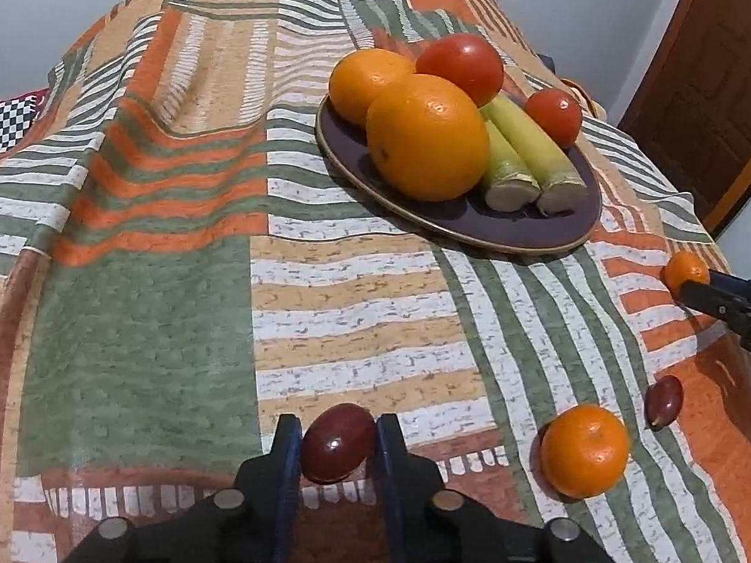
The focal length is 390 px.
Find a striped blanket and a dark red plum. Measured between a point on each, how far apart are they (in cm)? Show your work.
Striped blanket: pixel (138, 325), depth ≈ 14.0 cm
Dark red plum: pixel (337, 444), depth ≈ 11.2 cm
Offset in the image plane ≈ 8.7 cm
Depth offset = 14.0 - 11.2 = 2.8 cm
Total distance = √(offset in the image plane² + depth offset²) = √(8.7² + 2.8²) = 9.1 cm
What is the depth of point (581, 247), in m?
0.191
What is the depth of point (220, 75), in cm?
26.2
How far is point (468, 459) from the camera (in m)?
0.125
